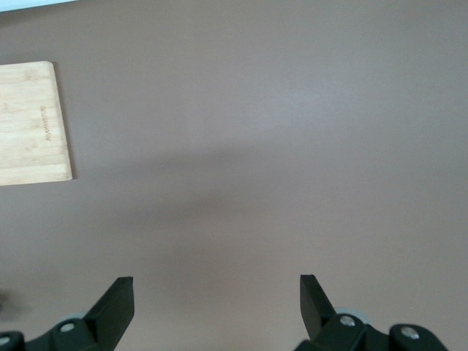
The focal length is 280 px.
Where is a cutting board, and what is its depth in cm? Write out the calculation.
Position in the image: (33, 140)
Edges: (26, 62), (36, 182)
Size in the image = sqrt((36 - 26)^2 + (182 - 62)^2) = 120 px
Actual size: about 23.6 cm
Depth = focal length * actual size / size in the image = 280 * 23.6 / 120 = 55.1 cm
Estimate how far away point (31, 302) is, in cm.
64.5
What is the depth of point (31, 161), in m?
0.57
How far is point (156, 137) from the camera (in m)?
0.57
